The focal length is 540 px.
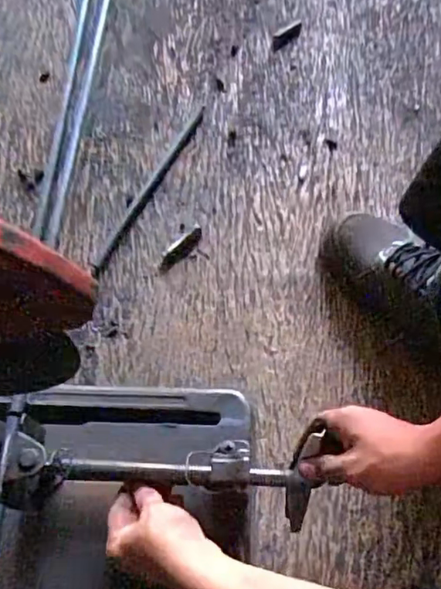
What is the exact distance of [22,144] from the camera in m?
0.784

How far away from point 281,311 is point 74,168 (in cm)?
34.3

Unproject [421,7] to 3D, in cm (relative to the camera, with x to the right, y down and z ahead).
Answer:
(30.7, -42.9, 86.4)

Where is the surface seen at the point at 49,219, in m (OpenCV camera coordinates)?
(-0.217, -0.091, 0.722)

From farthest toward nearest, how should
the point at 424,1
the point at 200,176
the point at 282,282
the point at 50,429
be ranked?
the point at 424,1
the point at 200,176
the point at 282,282
the point at 50,429

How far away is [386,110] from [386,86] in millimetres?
43

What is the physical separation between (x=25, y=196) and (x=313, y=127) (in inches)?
15.69

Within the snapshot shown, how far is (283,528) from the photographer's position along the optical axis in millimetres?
555

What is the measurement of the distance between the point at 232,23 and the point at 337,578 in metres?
0.777

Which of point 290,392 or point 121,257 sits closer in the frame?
point 290,392

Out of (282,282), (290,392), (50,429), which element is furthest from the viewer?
(282,282)

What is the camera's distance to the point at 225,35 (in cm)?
85.4

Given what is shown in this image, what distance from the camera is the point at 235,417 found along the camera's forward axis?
538 mm

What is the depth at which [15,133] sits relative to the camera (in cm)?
78.9

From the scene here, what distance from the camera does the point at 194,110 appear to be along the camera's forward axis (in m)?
0.791

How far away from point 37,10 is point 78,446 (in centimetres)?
68.7

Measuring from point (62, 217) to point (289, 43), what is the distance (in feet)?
1.378

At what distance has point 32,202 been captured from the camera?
0.735m

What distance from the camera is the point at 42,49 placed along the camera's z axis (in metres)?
0.855

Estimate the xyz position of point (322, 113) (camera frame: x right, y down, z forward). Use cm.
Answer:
(14.5, -24.9, 78.8)

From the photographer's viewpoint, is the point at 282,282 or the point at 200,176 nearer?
the point at 282,282

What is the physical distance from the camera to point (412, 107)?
79.0 centimetres
